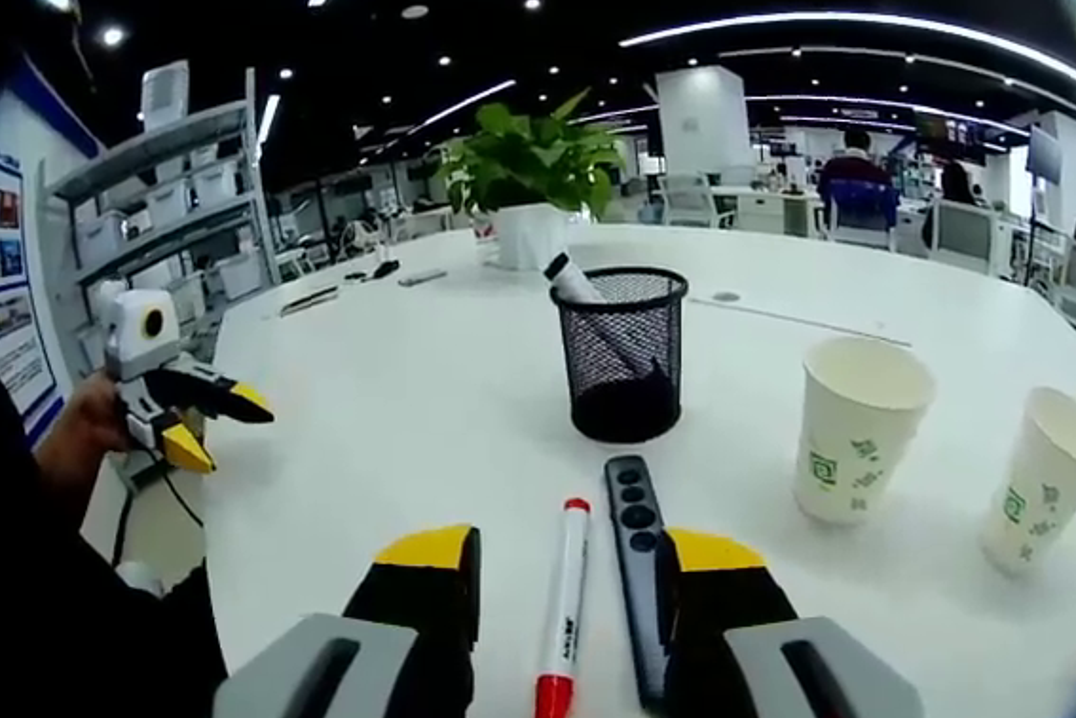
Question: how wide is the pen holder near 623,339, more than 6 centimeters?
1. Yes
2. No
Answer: 1

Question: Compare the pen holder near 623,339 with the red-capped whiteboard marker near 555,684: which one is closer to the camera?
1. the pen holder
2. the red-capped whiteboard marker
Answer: 2

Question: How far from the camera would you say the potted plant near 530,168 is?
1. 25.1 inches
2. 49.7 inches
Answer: 1

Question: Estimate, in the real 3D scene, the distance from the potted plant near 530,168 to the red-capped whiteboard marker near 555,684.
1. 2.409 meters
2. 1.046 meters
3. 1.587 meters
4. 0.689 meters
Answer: 4

